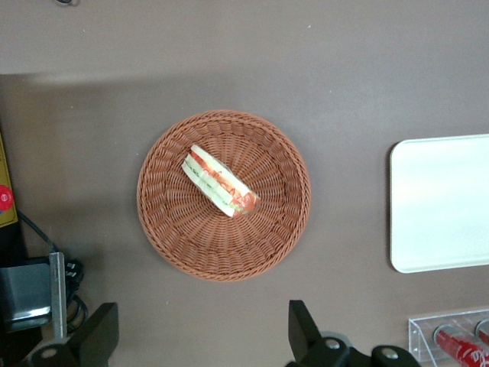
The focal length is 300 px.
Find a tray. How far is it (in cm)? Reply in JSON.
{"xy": [444, 202], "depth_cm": 58.7}
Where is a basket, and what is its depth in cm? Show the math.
Pixel: (176, 244)
Edges: (137, 195), (310, 195)
Apparent size = 310 - 137 = 173 px
Actual size ≈ 29.4 cm
Distance from the camera = focal length · actual size / apparent size = 300 · 29.4 / 173 = 51.0 cm
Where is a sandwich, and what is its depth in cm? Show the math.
Pixel: (219, 181)
Edges: (205, 195), (229, 169)
Apparent size = √((229 - 205)² + (195 - 169)²) = 35 px
Actual size ≈ 5.4 cm
Distance from the camera = focal length · actual size / apparent size = 300 · 5.4 / 35 = 46.3 cm
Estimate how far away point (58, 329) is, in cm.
47.3
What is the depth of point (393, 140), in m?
0.567
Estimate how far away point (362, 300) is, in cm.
60.2
